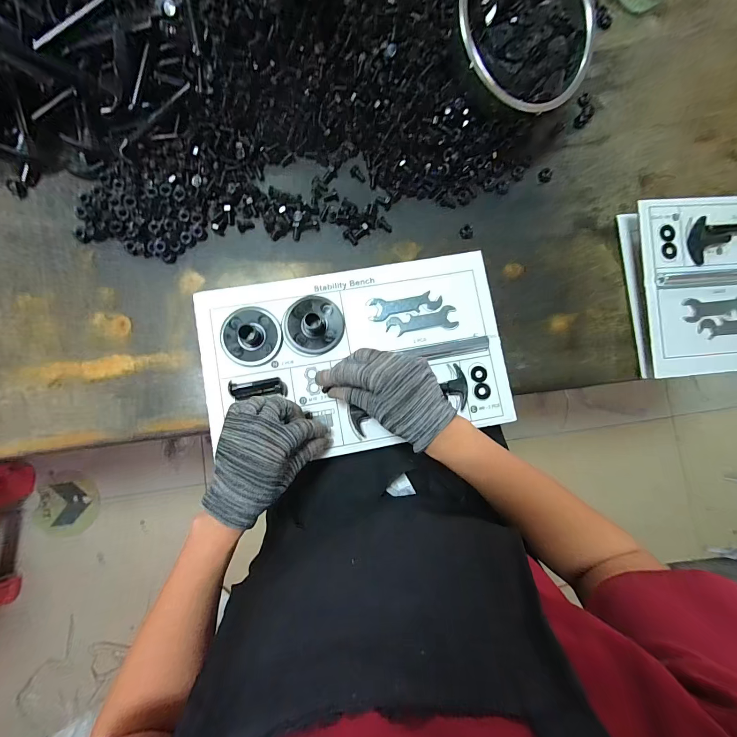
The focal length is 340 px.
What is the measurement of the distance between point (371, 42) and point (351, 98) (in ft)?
0.180

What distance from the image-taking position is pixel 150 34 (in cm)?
38.4

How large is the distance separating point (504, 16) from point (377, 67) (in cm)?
16.0

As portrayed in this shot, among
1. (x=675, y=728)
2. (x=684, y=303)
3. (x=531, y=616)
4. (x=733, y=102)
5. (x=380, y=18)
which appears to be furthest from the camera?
(x=733, y=102)

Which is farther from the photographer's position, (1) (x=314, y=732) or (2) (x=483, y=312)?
(2) (x=483, y=312)

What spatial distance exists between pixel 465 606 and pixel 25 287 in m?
0.573

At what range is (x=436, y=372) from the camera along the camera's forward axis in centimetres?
42.9

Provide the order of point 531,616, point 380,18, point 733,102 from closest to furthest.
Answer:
point 531,616
point 380,18
point 733,102

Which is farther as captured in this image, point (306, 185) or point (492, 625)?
point (306, 185)

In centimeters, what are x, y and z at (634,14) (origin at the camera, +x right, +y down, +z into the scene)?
(40.5, -53.9, 51.6)

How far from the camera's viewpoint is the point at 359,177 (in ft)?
1.475

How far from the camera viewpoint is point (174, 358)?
1.364ft

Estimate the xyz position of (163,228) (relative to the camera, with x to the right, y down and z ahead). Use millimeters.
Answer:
(-251, -172, 415)

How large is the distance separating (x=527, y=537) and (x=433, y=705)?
20.9 centimetres

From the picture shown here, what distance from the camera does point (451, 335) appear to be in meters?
0.433

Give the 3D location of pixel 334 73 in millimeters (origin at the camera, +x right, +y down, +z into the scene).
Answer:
(-41, -352, 405)

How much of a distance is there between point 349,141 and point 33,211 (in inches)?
15.98

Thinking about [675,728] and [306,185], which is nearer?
[675,728]

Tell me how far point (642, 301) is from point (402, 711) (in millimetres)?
495

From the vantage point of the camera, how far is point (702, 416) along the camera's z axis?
1.238m

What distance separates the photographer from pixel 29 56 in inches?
14.31

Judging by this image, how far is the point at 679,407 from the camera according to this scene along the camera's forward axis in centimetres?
124.3

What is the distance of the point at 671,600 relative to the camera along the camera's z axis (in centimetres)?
22.8
